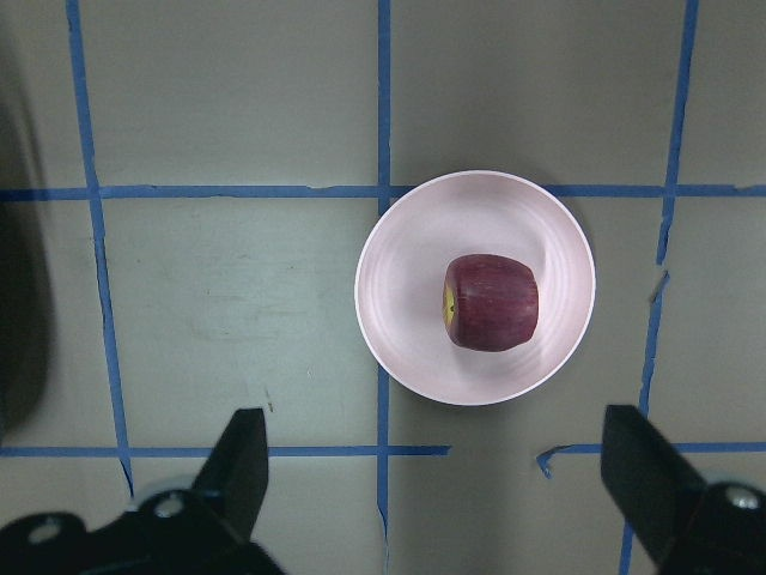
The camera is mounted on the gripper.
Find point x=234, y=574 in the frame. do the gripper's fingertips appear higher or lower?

Higher

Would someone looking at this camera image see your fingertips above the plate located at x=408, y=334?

No

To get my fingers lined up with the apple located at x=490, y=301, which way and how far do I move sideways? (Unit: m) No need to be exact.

0.05 m right

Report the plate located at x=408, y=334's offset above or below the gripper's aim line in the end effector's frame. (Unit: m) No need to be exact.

0.07 m down

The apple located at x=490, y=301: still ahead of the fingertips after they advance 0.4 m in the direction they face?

No

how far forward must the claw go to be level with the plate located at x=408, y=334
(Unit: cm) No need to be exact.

32 cm

